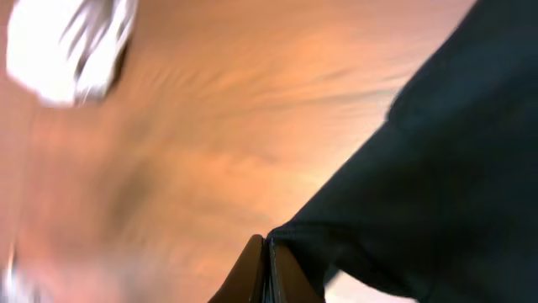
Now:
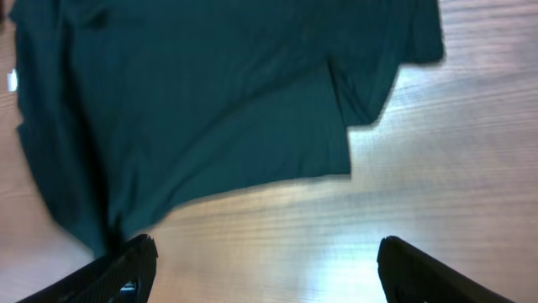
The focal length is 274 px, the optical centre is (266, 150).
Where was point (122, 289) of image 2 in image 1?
on the gripper
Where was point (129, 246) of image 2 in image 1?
on the gripper
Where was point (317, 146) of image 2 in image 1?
out of view
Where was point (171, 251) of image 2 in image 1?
out of view
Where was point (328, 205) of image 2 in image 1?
out of view
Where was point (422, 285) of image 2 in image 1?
on the gripper
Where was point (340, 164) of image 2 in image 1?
out of view
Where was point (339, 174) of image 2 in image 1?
out of view
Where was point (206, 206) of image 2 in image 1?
out of view
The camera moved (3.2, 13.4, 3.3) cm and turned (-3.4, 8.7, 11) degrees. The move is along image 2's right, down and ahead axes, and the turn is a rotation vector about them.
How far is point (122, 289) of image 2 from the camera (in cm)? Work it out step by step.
Match in image 1: it moves with the camera, so can't triangulate
Depth by eye ≈ 7.5 cm
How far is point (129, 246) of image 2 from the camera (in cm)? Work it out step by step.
Match in image 1: it moves with the camera, so can't triangulate
Depth by eye ≈ 8.0 cm
